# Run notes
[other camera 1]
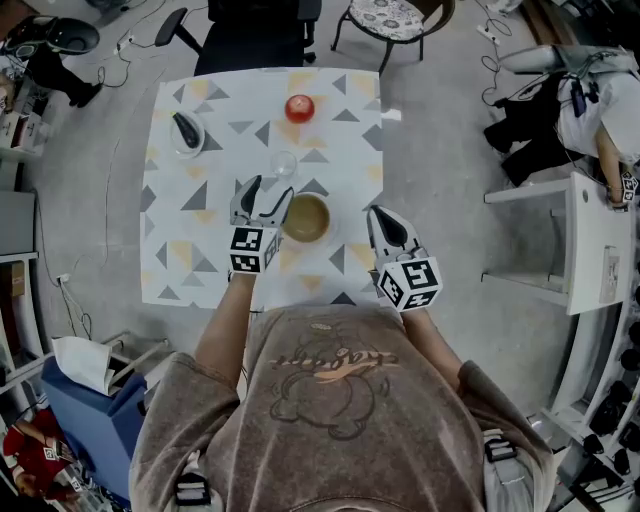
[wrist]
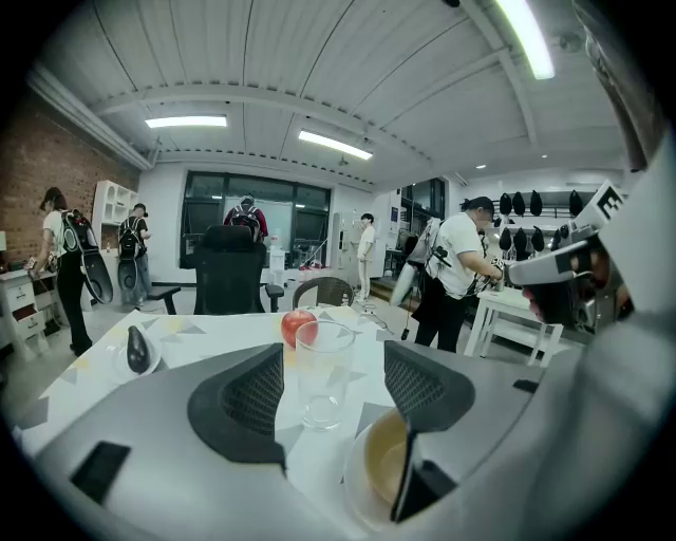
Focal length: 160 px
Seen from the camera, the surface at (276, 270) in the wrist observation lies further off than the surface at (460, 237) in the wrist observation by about 2.3 m.
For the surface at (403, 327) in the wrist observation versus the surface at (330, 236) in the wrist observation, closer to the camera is the surface at (403, 327) in the wrist observation.
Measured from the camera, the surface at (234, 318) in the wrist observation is 0.4 m away.
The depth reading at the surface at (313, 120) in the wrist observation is 1.9 m.
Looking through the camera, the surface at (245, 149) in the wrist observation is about 2.6 m away.
